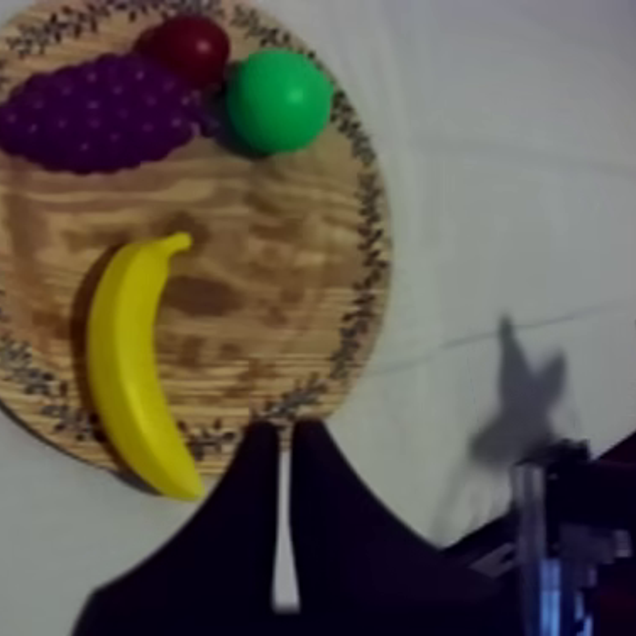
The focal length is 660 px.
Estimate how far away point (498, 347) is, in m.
0.56
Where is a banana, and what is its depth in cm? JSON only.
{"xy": [127, 394], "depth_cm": 32.6}
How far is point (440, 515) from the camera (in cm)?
49.9
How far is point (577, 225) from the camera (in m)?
0.67
